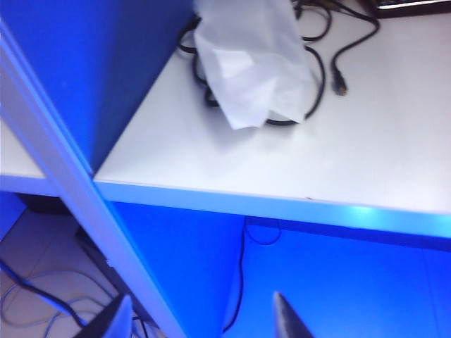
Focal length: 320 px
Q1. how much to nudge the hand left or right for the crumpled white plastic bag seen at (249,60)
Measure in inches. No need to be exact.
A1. 1 to the right

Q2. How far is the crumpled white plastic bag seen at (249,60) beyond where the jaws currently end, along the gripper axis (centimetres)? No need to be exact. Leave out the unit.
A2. 26

